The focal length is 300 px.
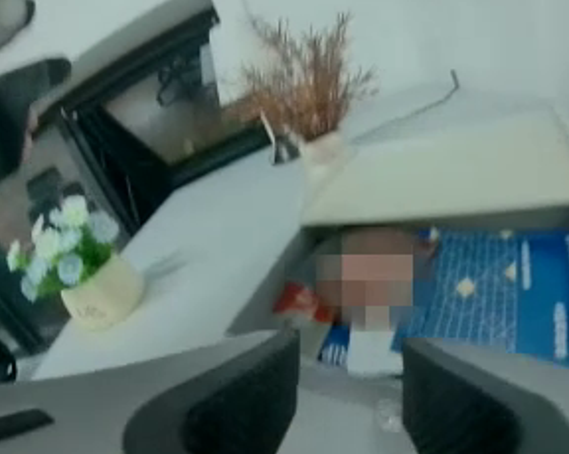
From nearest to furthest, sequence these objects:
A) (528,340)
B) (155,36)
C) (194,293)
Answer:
(528,340), (194,293), (155,36)

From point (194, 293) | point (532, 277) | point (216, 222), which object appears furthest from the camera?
point (216, 222)

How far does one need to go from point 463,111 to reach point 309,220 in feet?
1.612

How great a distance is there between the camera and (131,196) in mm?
1653

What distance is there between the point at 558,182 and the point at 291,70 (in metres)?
0.394

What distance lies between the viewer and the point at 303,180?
1.960ft

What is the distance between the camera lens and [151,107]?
1402mm

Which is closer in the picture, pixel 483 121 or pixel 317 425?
pixel 317 425

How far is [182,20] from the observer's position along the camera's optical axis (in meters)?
1.071

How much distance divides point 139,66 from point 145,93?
0.606ft

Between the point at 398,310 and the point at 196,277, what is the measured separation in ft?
1.113

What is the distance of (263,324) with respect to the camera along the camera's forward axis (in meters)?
0.237

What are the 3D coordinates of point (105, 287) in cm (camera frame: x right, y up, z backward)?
(-26.9, -9.3, -43.3)

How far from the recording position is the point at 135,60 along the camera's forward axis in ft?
3.851

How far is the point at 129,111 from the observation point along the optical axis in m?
1.416

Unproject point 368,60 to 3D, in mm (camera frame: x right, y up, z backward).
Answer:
(278, 587, -914)

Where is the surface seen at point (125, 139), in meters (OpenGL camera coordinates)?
(-0.917, 0.472, -1.609)

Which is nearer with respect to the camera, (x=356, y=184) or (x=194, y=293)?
(x=356, y=184)

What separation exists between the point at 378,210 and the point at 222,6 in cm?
99.8

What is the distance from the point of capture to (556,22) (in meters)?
0.428

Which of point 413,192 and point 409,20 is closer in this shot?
point 413,192

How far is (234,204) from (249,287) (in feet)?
1.136

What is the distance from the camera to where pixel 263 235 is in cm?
46.4
